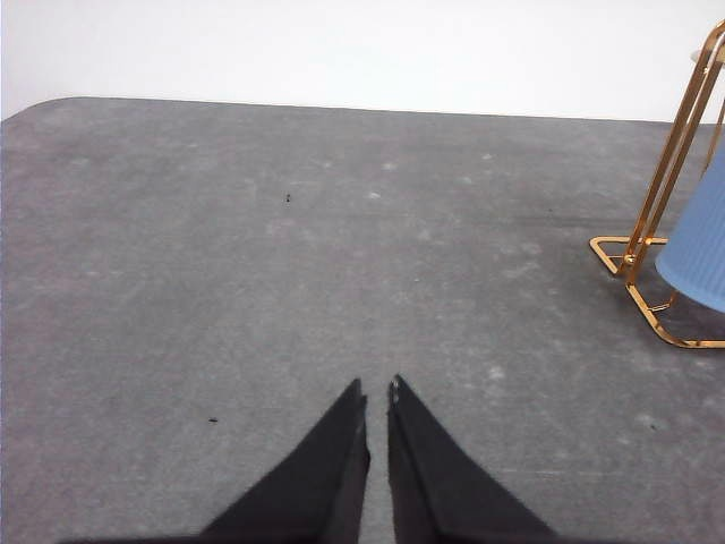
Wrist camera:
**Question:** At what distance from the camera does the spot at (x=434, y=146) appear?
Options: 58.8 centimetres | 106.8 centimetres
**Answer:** 58.8 centimetres

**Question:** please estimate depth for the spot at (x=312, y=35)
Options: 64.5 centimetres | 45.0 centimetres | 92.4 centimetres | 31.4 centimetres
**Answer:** 64.5 centimetres

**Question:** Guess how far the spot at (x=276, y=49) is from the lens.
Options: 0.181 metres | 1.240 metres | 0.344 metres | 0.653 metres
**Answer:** 0.653 metres

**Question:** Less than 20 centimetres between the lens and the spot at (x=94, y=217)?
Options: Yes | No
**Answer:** No

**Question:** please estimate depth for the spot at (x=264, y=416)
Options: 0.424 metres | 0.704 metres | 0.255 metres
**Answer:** 0.255 metres

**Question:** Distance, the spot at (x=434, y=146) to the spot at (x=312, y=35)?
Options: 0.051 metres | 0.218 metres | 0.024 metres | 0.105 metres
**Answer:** 0.218 metres

